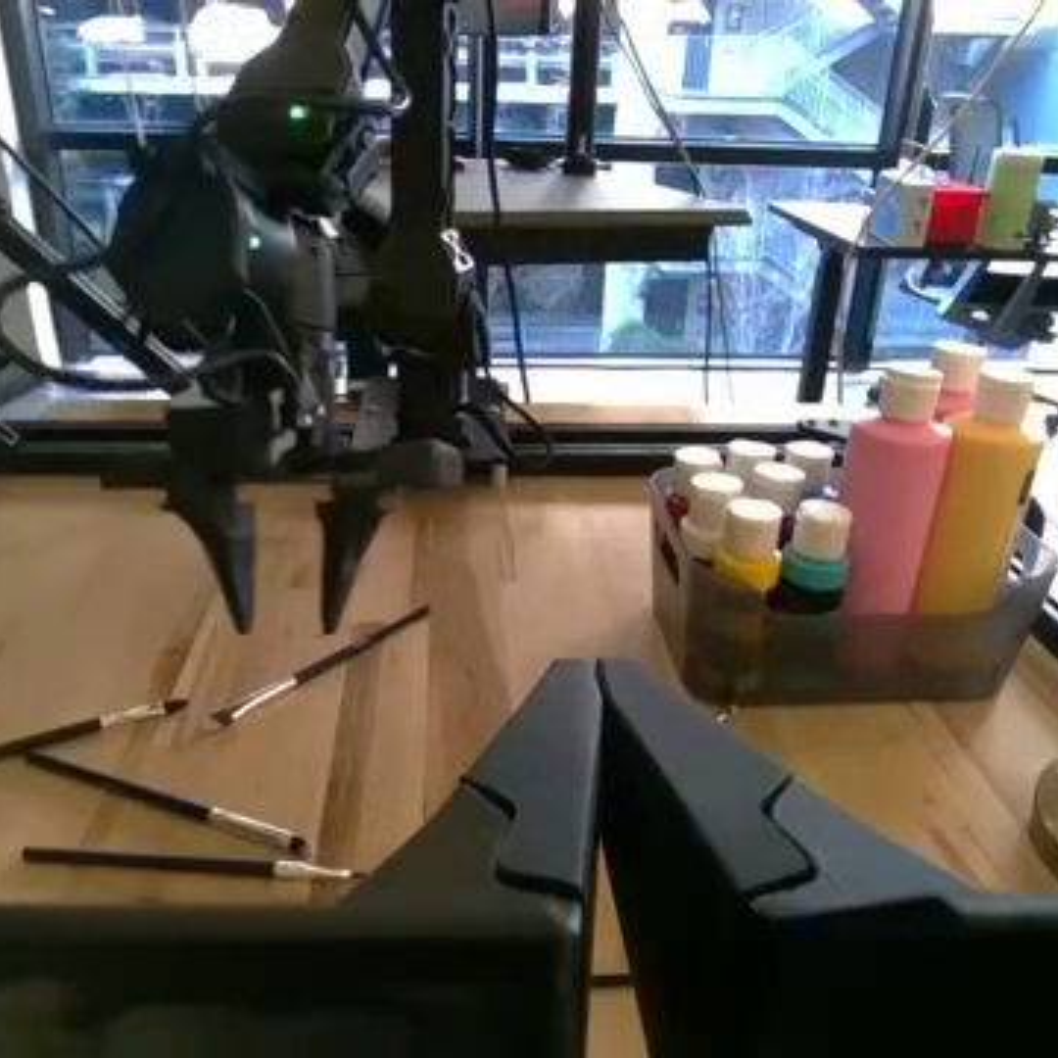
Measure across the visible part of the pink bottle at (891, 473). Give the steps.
True size ≈ 12.6 cm
Edges: (864, 612), (913, 367)
Apparent size = sqrt((913 - 864)^2 + (612 - 367)^2) = 250 px
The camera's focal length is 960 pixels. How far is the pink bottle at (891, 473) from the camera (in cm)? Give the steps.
Distance = focal length * true size / apparent size = 960 * 12.6 / 250 = 48.4 cm
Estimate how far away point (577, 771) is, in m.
0.076
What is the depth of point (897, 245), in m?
2.173
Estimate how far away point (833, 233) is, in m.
2.308
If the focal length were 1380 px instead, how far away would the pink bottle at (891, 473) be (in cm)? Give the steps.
Distance = focal length * true size / apparent size = 1380 * 12.6 / 250 = 69.6 cm
